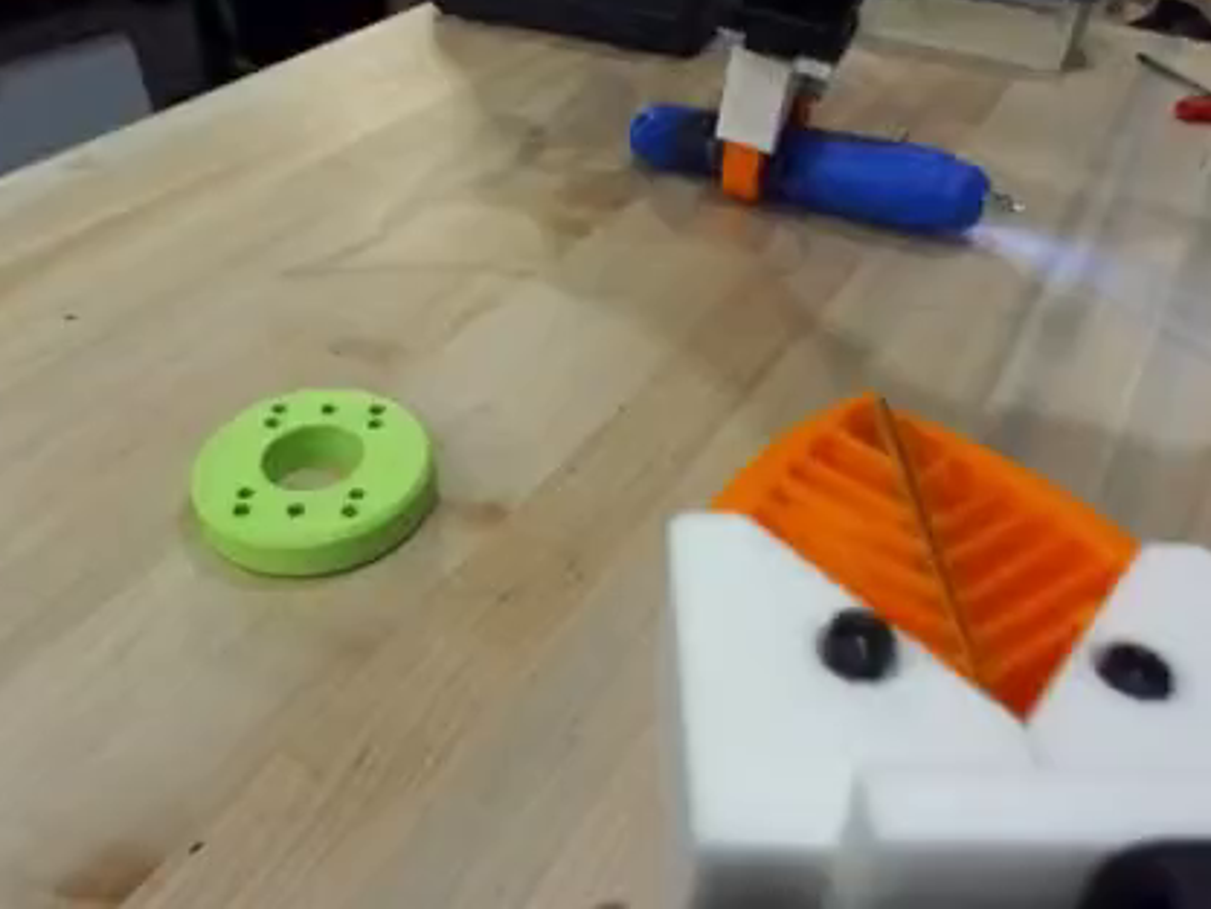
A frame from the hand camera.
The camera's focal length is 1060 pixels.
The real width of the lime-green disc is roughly 8.7 centimetres.
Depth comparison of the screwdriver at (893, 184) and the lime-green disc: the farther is the screwdriver.
